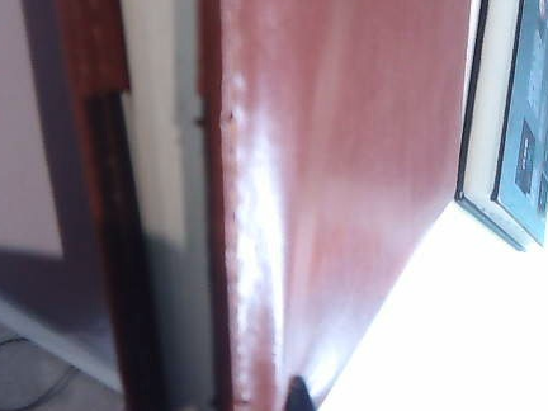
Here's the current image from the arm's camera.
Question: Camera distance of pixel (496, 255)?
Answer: I'd estimate 440 mm.

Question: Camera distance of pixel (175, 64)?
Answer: I'd estimate 60 mm.

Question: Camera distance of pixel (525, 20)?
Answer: I'd estimate 337 mm.

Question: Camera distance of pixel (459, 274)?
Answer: I'd estimate 343 mm.

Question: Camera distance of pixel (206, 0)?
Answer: I'd estimate 60 mm.

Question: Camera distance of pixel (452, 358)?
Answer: I'd estimate 339 mm.

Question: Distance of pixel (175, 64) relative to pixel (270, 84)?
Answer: 33 mm or so.

